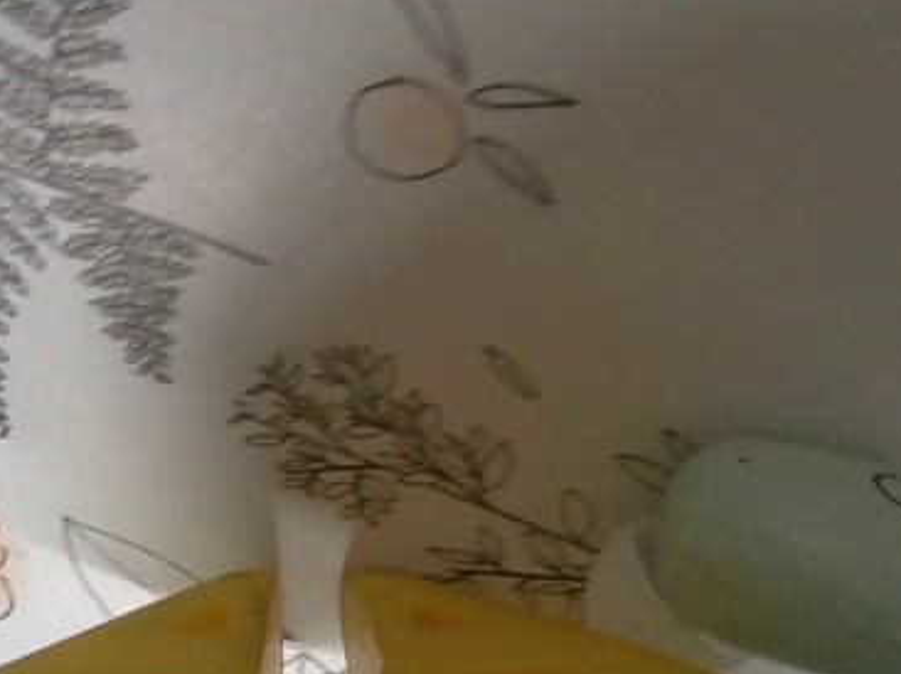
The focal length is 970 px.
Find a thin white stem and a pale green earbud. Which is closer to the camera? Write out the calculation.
Thin white stem: pixel (311, 542), depth: about 9.0 cm
Pale green earbud: pixel (823, 591), depth: about 6.9 cm
Compare the depths: 6.9 < 9.0
Closer: pale green earbud
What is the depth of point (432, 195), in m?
0.071
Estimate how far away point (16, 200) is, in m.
0.081
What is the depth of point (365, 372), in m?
0.080
